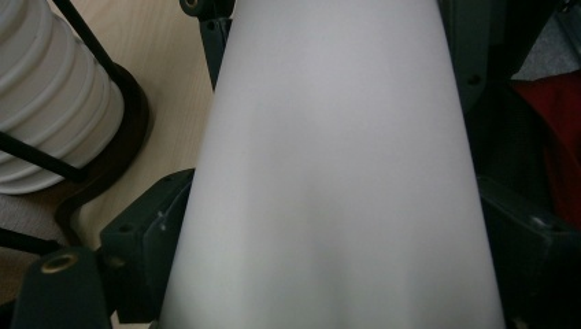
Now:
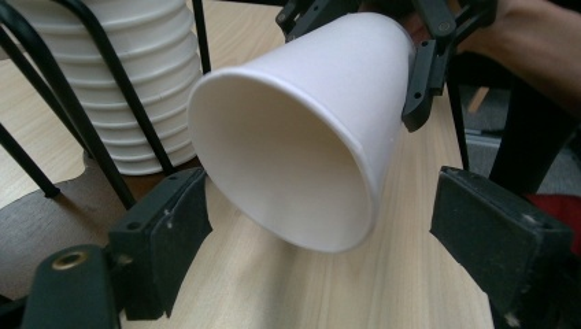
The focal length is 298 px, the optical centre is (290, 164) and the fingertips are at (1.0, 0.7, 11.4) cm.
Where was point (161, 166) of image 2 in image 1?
[58, 175]
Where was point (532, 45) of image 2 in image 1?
out of view
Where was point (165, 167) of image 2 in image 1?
[65, 175]
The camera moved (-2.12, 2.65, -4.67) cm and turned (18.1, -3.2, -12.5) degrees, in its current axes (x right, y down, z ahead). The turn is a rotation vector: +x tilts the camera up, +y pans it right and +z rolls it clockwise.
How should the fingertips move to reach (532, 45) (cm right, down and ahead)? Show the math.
In image 1: out of view, so can't triangulate
Depth by eye ≈ 20.7 cm
Right of the camera ≈ 16.9 cm
Down from the camera ≈ -8.4 cm
From the fingertips = (right, down, depth) - fingertips = (16.9, -8.4, 20.7) - (1.0, 0.7, 11.4) = (15.9, -9.1, 9.3) cm
Between the fingers? no
